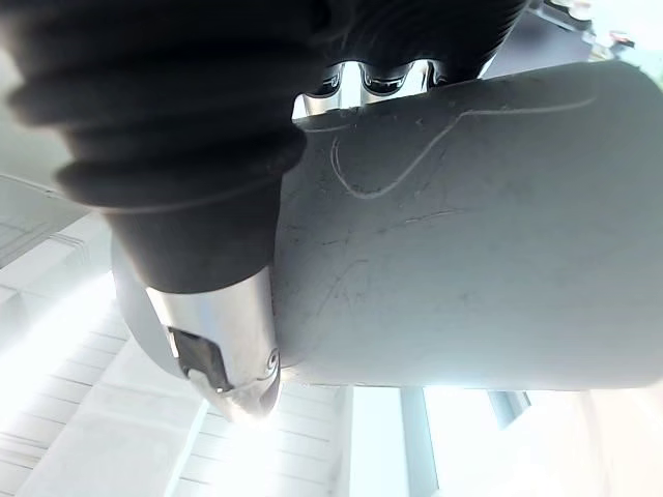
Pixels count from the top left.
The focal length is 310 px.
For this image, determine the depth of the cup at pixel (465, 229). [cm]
7.5 cm.

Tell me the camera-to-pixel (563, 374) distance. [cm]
9.2 cm.

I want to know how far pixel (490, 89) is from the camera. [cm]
8.2 cm.

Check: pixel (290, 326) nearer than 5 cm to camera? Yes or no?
No.

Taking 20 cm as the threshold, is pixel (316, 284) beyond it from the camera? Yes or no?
No.

